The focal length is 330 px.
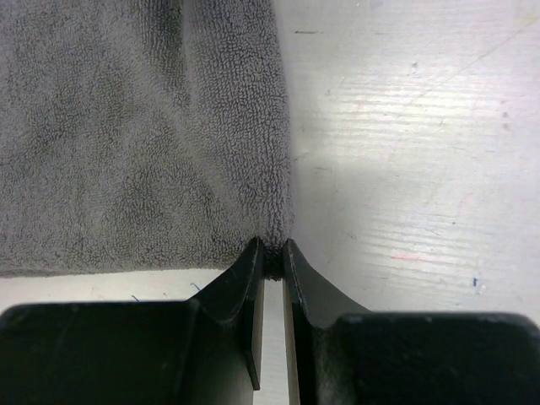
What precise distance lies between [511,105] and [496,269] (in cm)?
7.6

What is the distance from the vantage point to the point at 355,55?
0.510ft

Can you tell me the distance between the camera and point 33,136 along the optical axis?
19.1cm

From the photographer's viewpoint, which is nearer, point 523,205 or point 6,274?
point 523,205

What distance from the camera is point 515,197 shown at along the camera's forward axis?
15.2cm

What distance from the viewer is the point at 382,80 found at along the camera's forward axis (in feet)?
0.509

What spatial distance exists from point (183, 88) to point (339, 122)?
0.080 meters

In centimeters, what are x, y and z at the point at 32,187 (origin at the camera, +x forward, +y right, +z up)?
(19.3, -14.4, 1.2)

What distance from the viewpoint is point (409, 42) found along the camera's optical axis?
0.495 feet

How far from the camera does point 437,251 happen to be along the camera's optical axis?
0.530ft

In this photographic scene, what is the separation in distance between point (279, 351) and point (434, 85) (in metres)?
0.156

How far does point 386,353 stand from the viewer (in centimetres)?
3.1

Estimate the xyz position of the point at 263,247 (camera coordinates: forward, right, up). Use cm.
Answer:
(14.6, -0.6, -1.7)

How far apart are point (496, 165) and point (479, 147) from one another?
0.038ft

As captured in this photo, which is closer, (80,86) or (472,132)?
(472,132)

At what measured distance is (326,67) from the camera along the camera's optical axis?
0.159 metres

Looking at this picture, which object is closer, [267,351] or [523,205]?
[523,205]
